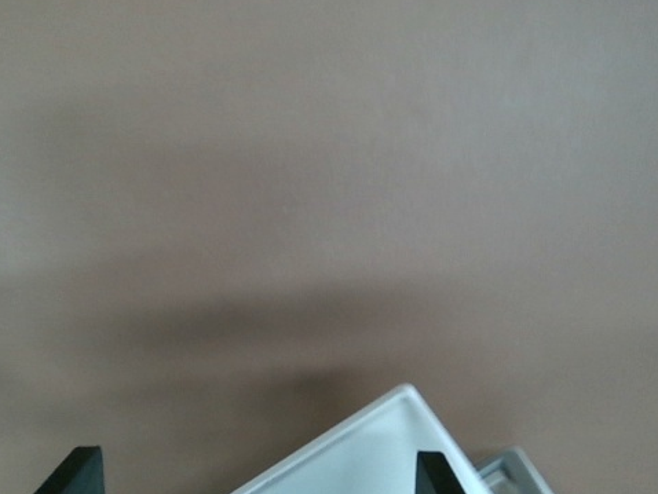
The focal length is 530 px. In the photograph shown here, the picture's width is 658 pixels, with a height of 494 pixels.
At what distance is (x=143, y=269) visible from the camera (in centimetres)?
38.0

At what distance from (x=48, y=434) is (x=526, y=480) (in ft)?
1.142

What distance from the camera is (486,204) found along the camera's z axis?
354 millimetres

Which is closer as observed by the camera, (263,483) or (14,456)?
(263,483)

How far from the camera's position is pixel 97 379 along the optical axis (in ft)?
1.278

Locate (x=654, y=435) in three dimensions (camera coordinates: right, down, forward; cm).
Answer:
(21.4, 12.5, 35.5)

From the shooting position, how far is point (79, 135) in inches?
14.84

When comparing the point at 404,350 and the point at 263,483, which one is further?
the point at 404,350

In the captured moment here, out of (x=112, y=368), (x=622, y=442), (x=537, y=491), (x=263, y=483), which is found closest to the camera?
(x=263, y=483)

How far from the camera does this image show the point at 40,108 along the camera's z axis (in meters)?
0.378

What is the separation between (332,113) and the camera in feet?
1.177

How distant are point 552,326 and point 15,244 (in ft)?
1.274

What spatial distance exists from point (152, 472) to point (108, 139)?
9.87 inches

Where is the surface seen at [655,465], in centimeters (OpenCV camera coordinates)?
(21.7, 14.6, 35.7)

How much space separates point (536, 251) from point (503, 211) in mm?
34

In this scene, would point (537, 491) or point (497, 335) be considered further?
point (497, 335)

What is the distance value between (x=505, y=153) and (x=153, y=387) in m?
0.296

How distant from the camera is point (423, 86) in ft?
1.155

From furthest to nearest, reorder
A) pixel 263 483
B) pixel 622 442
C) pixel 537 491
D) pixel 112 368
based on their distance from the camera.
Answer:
pixel 112 368 > pixel 622 442 > pixel 537 491 > pixel 263 483

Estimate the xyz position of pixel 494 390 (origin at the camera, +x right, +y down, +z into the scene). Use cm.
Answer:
(11.2, 9.7, 36.3)

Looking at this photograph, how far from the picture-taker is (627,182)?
345 millimetres

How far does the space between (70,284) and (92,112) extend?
0.127 metres

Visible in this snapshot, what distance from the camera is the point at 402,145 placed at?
35.6cm
